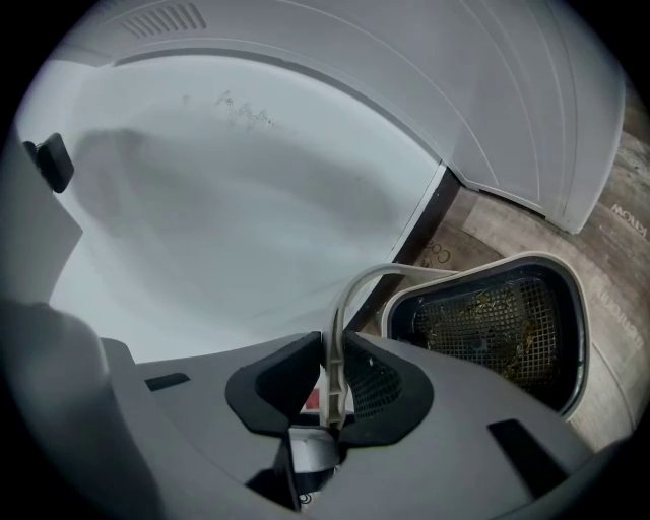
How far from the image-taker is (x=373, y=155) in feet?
0.758

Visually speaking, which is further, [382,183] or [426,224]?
[426,224]

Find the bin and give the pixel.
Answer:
(499, 328)

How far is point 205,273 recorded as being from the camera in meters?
0.264

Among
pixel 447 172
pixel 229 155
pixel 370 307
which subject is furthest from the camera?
pixel 370 307

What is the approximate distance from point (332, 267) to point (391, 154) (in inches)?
10.06

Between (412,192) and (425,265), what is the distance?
185 millimetres

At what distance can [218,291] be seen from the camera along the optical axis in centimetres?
29.4

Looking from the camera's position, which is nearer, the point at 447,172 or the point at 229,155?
the point at 229,155

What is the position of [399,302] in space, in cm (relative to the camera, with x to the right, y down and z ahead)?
(10.1, 6.1, 20.4)

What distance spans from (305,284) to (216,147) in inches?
12.11

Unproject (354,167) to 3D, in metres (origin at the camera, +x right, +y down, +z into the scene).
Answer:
(0.044, -0.157, 0.236)

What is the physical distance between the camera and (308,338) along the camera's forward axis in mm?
96

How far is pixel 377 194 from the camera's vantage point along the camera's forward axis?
0.895ft

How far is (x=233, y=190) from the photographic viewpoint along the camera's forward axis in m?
0.206

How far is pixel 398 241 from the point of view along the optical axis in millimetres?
342

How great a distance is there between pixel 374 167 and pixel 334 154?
0.075 metres

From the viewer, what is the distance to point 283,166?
0.687 feet
